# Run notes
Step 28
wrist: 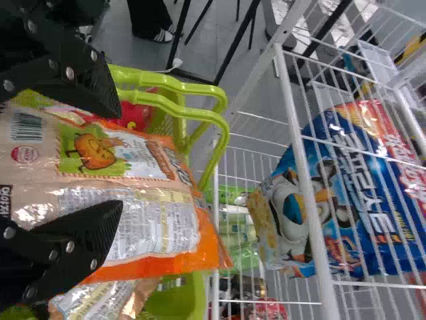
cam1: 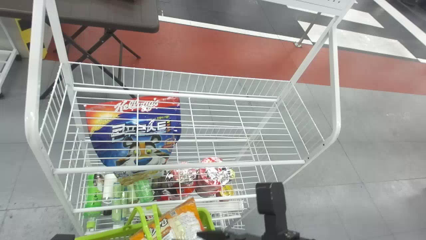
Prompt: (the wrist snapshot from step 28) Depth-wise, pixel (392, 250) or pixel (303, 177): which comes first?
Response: pixel (303, 177)

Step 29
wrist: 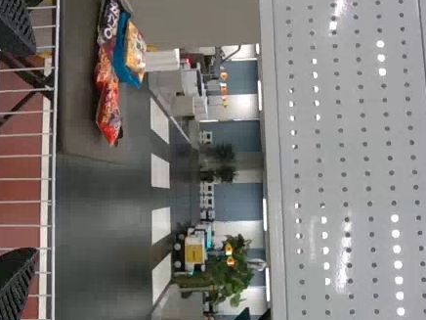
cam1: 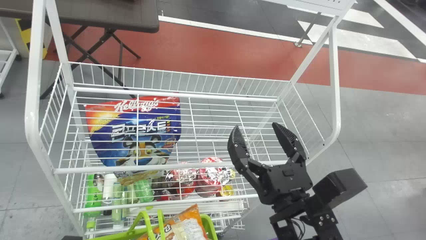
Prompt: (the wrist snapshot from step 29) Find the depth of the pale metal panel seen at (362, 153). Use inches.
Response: 16.7 inches

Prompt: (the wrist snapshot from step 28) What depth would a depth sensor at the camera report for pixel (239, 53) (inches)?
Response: 81.7 inches

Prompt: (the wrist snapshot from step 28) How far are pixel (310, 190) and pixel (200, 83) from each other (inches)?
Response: 62.1 inches

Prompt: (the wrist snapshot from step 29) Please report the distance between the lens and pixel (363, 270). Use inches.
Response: 16.2 inches

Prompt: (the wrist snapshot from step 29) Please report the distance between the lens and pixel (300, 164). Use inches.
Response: 16.7 inches

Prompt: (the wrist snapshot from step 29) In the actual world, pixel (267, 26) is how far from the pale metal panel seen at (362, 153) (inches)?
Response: 6.9 inches

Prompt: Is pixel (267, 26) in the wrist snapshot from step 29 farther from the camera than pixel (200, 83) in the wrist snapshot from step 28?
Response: no

